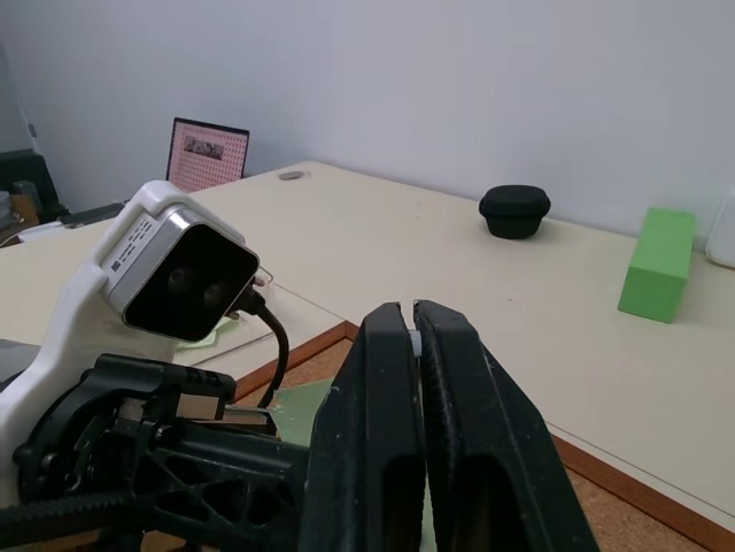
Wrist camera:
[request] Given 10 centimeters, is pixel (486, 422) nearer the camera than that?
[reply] yes
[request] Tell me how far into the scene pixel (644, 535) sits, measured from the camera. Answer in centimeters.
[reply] approx. 23.2 centimeters
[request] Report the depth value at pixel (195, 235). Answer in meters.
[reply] approx. 0.148 meters
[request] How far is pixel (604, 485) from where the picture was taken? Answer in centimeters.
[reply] approx. 25.6 centimeters
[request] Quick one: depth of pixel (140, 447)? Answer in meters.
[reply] approx. 0.119 meters
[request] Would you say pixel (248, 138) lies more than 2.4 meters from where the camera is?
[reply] no
